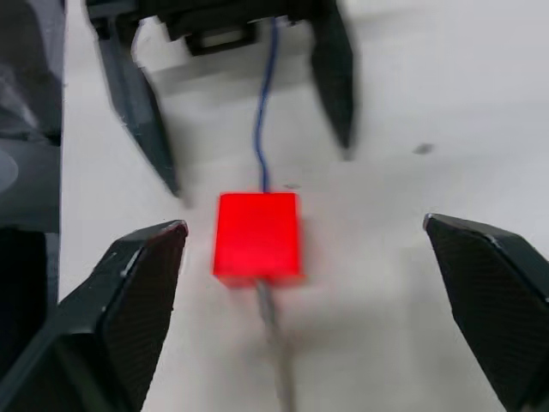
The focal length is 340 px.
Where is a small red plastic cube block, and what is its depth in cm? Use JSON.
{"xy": [258, 223], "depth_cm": 11.6}
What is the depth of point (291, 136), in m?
0.160
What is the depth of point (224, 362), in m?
0.113
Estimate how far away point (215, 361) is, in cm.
11.3
